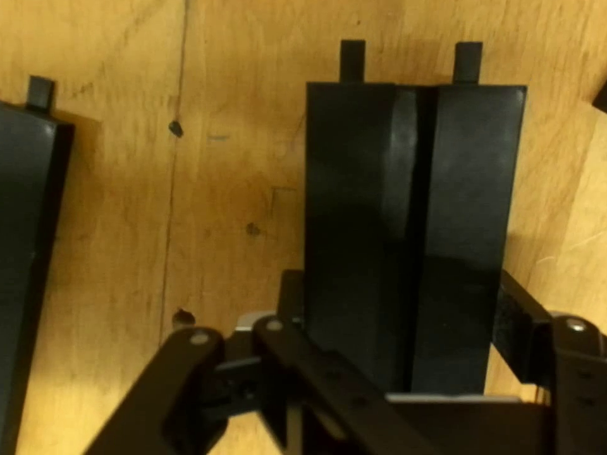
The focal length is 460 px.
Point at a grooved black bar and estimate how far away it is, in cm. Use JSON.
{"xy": [480, 109], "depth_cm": 12.5}
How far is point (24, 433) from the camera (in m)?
0.203
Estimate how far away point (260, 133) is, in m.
0.173
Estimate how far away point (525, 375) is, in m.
0.133
